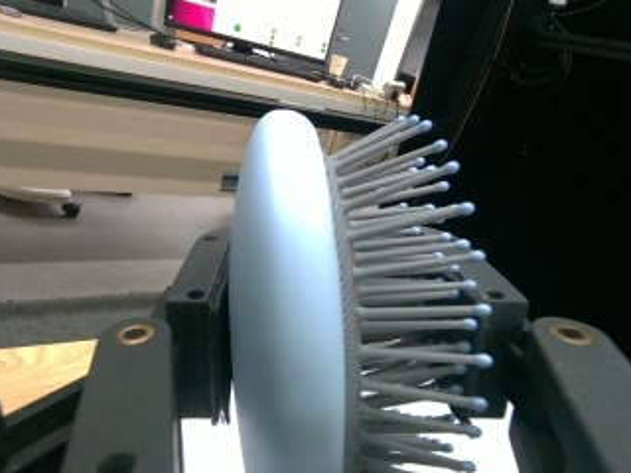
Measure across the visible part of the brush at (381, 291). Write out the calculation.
True size ~ 4.8 cm
Opposite edges: (231, 291), (474, 291)
Size in the image = 474 - 231 = 243 px
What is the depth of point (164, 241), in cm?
170.5
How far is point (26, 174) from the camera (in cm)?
114.8
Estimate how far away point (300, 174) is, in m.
0.077
